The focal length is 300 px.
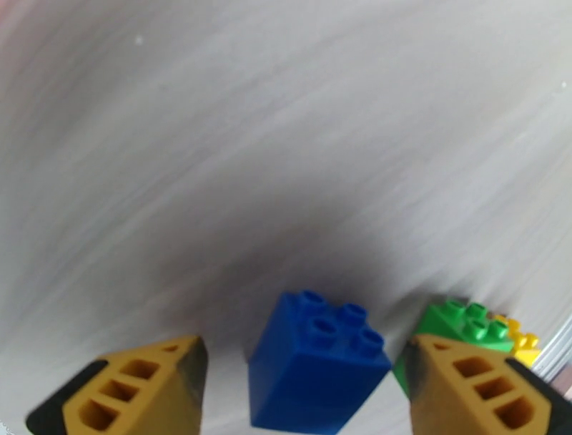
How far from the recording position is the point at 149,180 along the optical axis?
0.276ft

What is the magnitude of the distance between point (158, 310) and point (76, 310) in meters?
0.042

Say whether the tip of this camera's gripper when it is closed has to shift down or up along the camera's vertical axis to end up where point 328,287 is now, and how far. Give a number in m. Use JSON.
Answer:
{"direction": "up", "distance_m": 0.021}

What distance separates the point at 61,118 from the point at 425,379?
0.480 ft

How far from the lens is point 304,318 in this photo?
83mm

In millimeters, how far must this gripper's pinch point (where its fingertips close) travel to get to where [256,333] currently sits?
22

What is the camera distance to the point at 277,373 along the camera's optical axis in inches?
2.87

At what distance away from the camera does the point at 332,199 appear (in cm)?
9.4

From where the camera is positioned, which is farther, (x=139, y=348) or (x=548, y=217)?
(x=548, y=217)

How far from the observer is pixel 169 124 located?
0.266ft

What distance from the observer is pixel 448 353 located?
7.1cm

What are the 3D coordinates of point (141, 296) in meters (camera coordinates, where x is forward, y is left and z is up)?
(0.093, 0.057, -0.031)

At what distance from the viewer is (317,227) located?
95mm

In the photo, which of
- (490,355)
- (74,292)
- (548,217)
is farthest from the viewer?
(548,217)

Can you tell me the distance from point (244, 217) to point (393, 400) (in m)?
0.122

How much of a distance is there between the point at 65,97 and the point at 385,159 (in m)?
0.113

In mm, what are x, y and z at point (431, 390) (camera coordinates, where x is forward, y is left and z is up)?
(67, -38, -52)

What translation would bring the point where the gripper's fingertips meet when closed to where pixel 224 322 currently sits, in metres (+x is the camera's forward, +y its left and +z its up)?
(0.009, 0.029, 0.008)

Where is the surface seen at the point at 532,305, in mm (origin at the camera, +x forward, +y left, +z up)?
(128, -140, -58)

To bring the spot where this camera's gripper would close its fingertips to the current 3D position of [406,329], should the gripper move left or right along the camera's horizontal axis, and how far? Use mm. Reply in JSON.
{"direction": "right", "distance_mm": 43}

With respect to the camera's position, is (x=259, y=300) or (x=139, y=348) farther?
(x=259, y=300)

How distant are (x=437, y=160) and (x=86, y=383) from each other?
0.416 feet

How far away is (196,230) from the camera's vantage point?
0.295 ft

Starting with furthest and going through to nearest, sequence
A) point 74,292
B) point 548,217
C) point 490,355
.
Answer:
1. point 548,217
2. point 74,292
3. point 490,355

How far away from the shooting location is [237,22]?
0.076 metres

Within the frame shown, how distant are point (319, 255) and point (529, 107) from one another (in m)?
0.115
